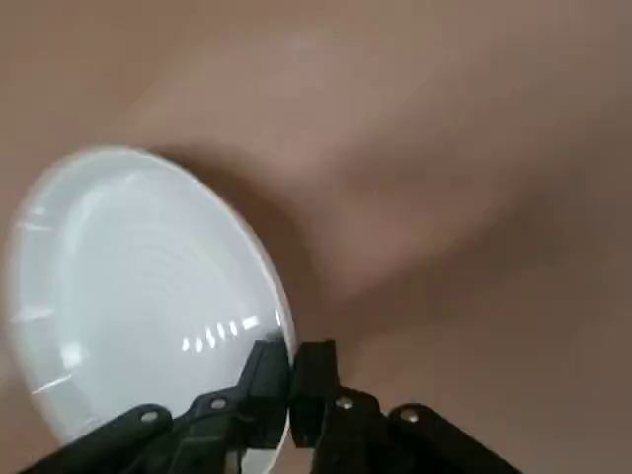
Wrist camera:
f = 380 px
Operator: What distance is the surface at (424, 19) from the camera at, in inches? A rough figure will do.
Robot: about 7 inches
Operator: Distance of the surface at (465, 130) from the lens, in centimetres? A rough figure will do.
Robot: about 18 centimetres
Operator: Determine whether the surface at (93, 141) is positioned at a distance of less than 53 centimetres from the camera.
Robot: yes
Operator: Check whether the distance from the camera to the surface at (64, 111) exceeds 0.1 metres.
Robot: yes
